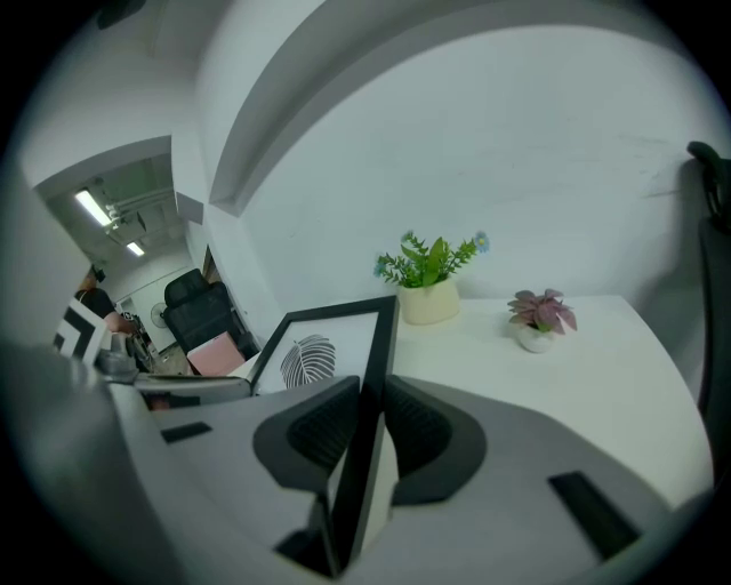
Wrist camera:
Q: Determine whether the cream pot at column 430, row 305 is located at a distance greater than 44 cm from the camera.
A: no
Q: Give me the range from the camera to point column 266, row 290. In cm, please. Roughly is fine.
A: 104
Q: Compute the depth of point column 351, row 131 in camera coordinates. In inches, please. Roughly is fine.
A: 14
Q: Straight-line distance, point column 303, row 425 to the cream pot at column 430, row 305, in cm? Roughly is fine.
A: 30
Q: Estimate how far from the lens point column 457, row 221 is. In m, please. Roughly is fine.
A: 0.32
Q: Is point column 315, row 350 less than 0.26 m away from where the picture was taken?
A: yes
